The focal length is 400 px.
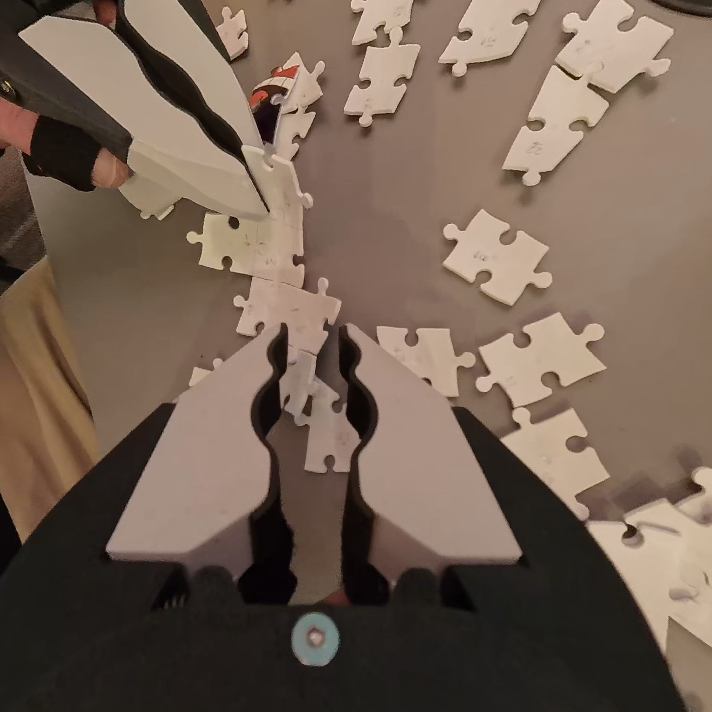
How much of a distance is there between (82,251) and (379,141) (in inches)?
7.64

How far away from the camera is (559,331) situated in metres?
0.14

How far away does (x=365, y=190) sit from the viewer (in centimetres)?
17.7

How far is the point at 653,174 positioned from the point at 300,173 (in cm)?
13.5

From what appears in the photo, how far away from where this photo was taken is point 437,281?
162mm

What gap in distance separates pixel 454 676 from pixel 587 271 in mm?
136

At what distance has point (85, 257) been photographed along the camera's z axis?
234 millimetres

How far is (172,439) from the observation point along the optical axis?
7.9 cm

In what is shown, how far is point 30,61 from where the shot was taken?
11.5 cm

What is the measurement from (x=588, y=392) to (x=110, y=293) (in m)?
0.24

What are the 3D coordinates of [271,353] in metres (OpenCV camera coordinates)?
(-0.026, -0.001, 0.113)

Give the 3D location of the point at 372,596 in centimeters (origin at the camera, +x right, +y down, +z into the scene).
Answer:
(0.5, 9.3, 15.3)

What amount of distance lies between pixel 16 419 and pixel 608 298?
1.081ft

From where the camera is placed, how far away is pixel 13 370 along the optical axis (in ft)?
0.82

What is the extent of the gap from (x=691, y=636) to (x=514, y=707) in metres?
0.12

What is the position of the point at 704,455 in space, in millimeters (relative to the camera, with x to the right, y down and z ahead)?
(102, 30, 130)

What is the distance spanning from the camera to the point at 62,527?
0.06 meters

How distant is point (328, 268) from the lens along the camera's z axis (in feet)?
0.58
